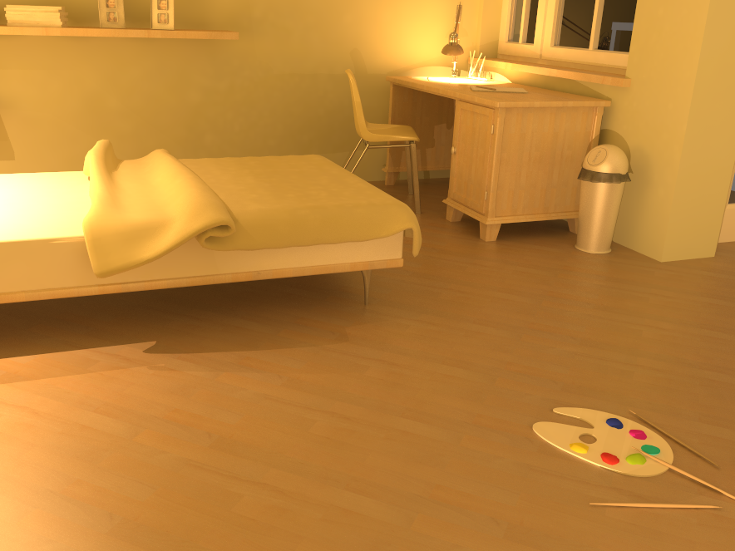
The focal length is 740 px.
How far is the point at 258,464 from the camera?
1.90m

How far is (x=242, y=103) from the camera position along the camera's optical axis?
4.63 meters

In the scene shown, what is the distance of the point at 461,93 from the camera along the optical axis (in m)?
3.93

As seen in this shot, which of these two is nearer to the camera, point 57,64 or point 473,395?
point 473,395

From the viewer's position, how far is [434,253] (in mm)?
3638

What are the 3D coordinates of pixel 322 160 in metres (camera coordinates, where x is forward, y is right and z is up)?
(3.55, -0.22, 0.55)

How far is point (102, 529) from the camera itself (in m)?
1.64

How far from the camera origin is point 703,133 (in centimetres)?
349

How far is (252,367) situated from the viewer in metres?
2.41

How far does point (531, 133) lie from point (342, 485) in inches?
97.8

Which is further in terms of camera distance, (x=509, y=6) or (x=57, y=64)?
(x=509, y=6)

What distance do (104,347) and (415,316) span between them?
1.15m

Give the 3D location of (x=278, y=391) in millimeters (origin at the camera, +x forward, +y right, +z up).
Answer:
(2265, -273, -358)

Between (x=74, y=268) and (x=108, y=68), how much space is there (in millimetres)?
2255

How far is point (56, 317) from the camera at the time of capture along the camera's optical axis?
2721mm

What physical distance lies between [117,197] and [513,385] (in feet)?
5.14

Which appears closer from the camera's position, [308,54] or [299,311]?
[299,311]

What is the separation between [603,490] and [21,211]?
84.6 inches

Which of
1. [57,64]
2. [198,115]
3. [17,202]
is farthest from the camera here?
[198,115]

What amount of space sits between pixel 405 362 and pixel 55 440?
111 centimetres

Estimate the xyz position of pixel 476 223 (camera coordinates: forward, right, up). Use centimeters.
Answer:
(421, 62, 30)

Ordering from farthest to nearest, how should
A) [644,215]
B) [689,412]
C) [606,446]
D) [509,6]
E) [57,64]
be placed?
1. [509,6]
2. [57,64]
3. [644,215]
4. [689,412]
5. [606,446]

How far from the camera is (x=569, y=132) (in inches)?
152
